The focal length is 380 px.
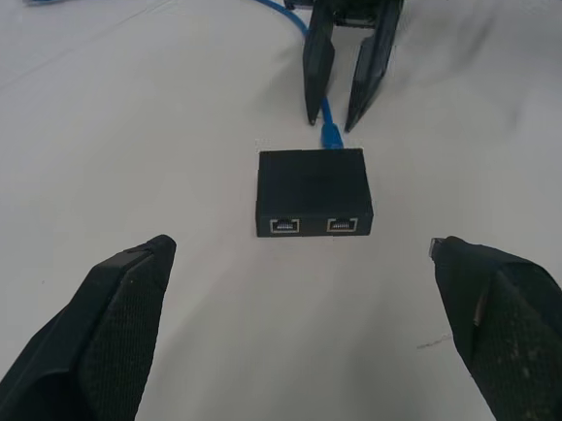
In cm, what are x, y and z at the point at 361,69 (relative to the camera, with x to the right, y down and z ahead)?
(4.5, -8.0, 21.6)

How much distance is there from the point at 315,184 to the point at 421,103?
0.106 m

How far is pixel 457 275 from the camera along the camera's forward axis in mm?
88

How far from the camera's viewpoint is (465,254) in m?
0.085

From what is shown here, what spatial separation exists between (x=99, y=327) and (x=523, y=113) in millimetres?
254

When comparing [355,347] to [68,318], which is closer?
[68,318]

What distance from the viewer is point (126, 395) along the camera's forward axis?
0.228 ft

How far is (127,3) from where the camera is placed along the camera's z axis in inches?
14.35

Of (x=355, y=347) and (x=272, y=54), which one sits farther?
(x=272, y=54)

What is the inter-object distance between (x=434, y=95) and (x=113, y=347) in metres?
0.238

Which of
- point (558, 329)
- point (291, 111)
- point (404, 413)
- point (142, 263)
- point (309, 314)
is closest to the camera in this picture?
point (558, 329)

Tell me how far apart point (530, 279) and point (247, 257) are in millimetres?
123

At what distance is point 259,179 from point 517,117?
6.33 inches

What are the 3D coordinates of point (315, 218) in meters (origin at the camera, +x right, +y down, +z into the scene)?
(0.015, 0.004, 0.171)

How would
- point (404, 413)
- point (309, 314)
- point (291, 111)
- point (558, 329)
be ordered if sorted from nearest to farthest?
point (558, 329)
point (404, 413)
point (309, 314)
point (291, 111)

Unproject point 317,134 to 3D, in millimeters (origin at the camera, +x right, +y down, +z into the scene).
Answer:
(22, -45, 226)

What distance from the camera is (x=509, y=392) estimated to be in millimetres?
68

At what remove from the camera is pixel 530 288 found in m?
0.068

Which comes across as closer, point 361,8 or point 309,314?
point 309,314

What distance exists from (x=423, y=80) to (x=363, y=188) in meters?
0.121

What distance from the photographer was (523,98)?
0.781 ft

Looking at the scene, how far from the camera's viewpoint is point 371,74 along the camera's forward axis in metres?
0.215

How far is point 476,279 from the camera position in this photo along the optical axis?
0.079 metres
